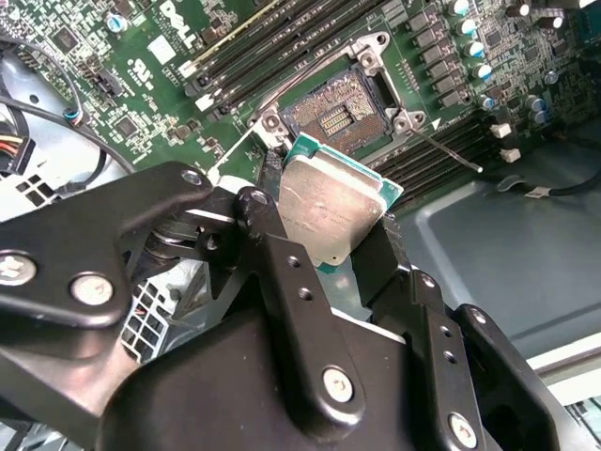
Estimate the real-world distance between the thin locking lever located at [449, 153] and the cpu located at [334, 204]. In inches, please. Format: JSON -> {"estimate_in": 5.9}
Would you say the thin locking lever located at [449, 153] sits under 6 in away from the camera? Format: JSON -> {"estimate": false}
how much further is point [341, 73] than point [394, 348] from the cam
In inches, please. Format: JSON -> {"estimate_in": 5.5}
